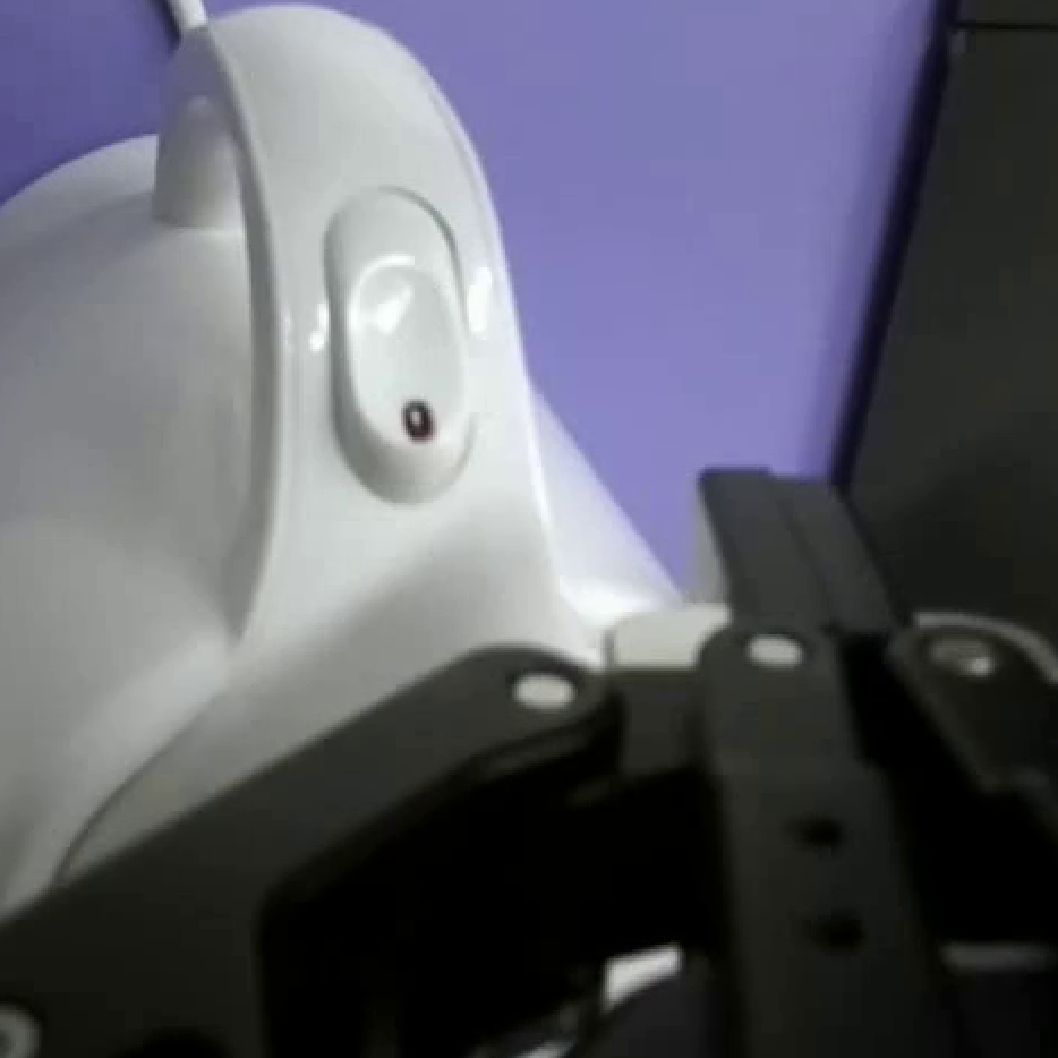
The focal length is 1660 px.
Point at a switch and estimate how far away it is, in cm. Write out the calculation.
Location: (393, 266)
Edge pixels: (380, 191), (416, 501)
Span in the image = √((416 - 380)² + (501 - 191)²) = 312 px
Actual span ≈ 3.9 cm
Distance from the camera = focal length · actual span / span in the image = 1660 · 3.9 / 312 = 20.8 cm
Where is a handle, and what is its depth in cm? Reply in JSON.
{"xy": [313, 125], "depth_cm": 21.7}
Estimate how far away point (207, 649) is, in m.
0.215
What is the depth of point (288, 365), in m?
0.204
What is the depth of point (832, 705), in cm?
12.1
